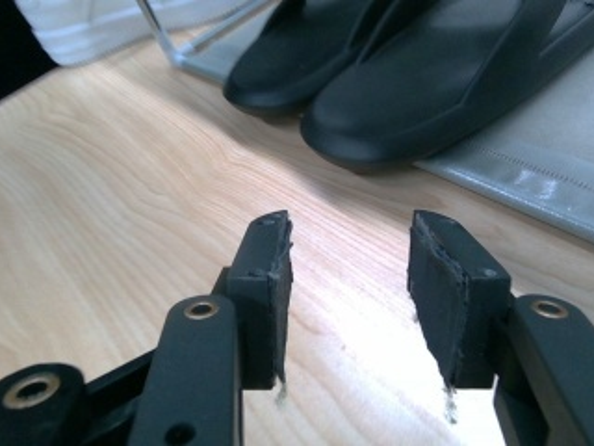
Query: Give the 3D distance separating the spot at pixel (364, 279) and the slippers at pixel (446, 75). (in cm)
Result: 12.2
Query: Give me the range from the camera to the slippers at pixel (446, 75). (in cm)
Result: 21.8
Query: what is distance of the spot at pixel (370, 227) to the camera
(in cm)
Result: 21.6
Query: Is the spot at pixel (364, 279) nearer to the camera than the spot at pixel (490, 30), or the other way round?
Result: spot at pixel (364, 279)
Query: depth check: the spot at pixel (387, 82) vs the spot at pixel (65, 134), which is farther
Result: spot at pixel (65, 134)
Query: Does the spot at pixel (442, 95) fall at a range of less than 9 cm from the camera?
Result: No.
